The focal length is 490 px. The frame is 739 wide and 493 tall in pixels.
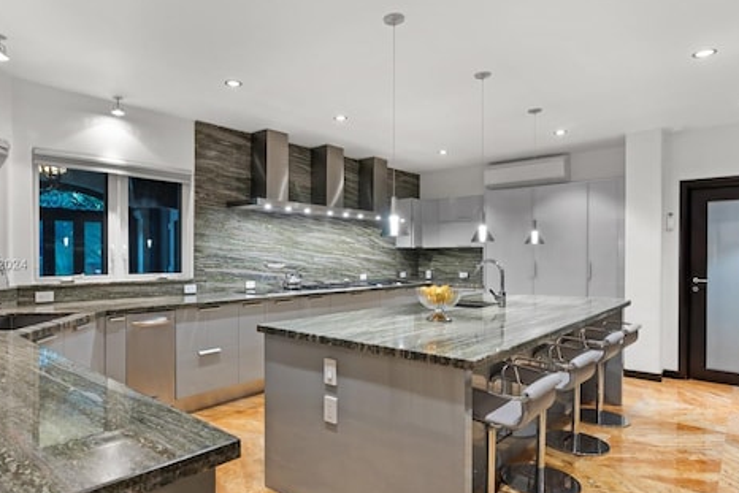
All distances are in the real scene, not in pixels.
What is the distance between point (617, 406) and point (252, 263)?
3.57 m

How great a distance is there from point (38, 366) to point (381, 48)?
2.58 metres

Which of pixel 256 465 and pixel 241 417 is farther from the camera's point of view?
pixel 241 417

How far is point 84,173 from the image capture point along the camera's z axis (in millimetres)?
3830

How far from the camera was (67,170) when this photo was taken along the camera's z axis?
372 cm

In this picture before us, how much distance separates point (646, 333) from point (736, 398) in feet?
2.90

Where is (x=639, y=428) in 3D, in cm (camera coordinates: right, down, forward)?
(192, 132, 361)

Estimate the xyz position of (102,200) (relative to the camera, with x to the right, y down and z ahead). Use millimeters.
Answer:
(-2263, -386, 3958)

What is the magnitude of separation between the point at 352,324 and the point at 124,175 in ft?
8.72

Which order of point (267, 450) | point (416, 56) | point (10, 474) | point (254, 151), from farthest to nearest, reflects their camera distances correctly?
point (254, 151), point (416, 56), point (267, 450), point (10, 474)

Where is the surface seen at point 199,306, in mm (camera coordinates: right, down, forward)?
(-1364, 483, 3759)

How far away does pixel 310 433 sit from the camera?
2301mm

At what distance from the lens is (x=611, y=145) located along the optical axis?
574 centimetres

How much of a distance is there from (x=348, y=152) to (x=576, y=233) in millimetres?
2828

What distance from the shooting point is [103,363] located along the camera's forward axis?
3.19 metres

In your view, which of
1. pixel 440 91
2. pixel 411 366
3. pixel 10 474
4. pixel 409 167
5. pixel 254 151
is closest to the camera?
pixel 10 474

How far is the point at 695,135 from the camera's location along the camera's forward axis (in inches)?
206

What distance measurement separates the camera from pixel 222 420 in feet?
11.7

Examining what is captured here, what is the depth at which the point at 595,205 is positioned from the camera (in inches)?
219

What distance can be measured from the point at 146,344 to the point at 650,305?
4788mm

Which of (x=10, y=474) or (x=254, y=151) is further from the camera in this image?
(x=254, y=151)

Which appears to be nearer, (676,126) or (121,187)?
(121,187)

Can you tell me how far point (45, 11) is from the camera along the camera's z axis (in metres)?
2.50
